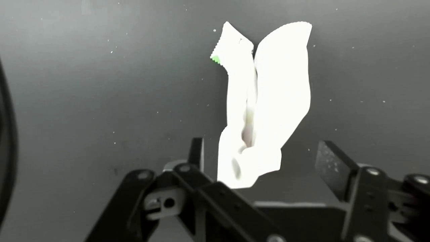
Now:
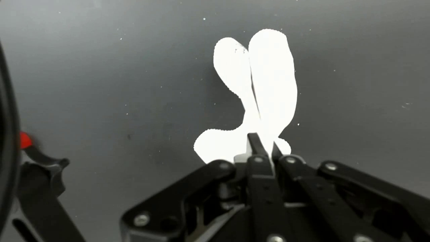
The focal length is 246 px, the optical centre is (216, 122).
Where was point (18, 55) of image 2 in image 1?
out of view
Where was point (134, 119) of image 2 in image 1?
[123, 149]
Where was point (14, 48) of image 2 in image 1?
out of view
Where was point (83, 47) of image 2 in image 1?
[67, 60]
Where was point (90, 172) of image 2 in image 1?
[68, 209]
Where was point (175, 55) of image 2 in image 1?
[177, 73]
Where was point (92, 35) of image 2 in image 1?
[78, 45]
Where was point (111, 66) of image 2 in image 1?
[99, 83]
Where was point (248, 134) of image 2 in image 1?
moved
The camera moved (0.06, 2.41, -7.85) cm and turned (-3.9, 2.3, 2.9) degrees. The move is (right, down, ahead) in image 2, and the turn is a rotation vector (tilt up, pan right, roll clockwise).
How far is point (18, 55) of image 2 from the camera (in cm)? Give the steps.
Same point in image 1: out of view, so can't triangulate
Depth ≈ 37.9 cm
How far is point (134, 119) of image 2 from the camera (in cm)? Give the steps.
Same point in image 1: (123, 149)
Lens distortion: small
Corrected for the turn = (123, 149) rotated by (3.9, -2.3, -2.9) degrees = (113, 137)
Shift in x = 113 − 134 = -21 px
Pixels from centre = 113 − 216 = -103 px
Depth = (focal length × move right − pixels from centre × move ahead) / shift = (246 × 0.06 − (-103) × (-7.85)) / (-21) = (14.76 − 808.55) / (-21) = -793.79 / (-21) = 37.8 cm
